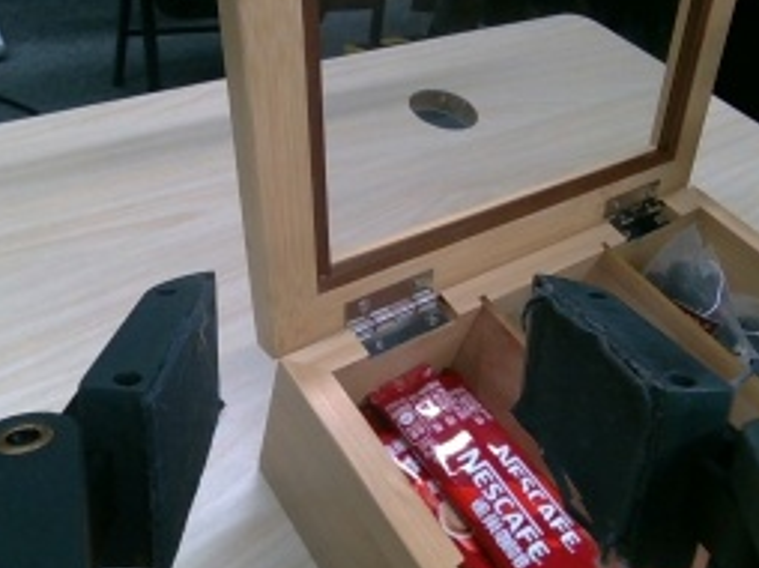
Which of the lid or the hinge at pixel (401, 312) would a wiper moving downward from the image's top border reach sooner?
the lid
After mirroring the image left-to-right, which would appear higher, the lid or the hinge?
the lid
